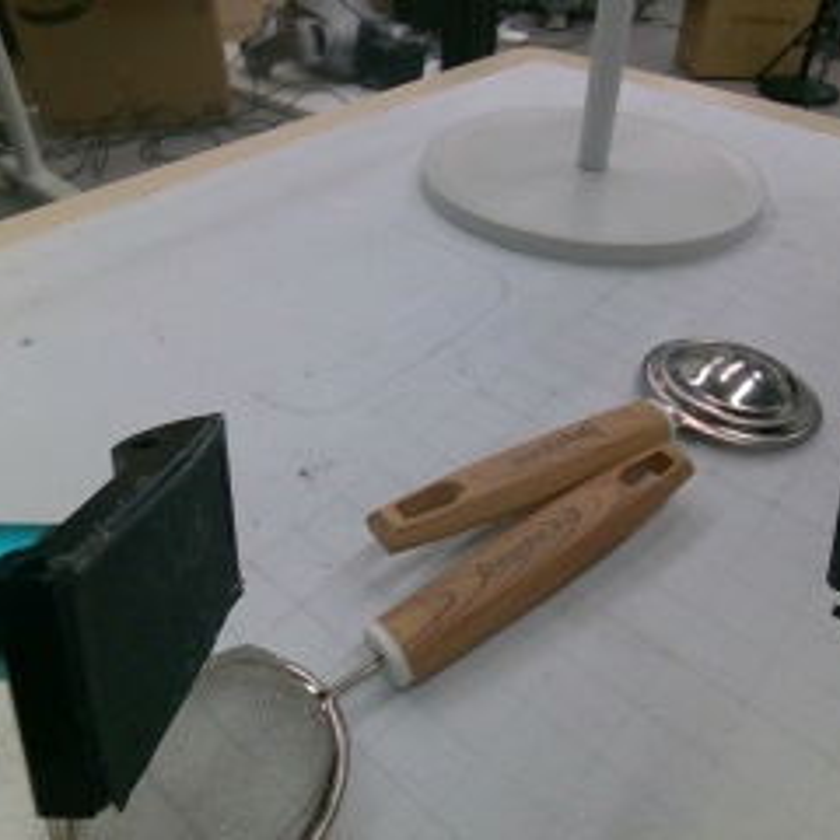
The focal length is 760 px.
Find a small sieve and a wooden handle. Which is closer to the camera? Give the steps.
Small sieve: pixel (243, 778), depth ≈ 19.1 cm
Wooden handle: pixel (558, 460), depth ≈ 25.3 cm
Compare the depths: 19.1 < 25.3
Closer to the camera: small sieve
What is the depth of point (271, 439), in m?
0.288
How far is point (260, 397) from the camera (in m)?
0.307
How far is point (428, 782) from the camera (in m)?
0.193
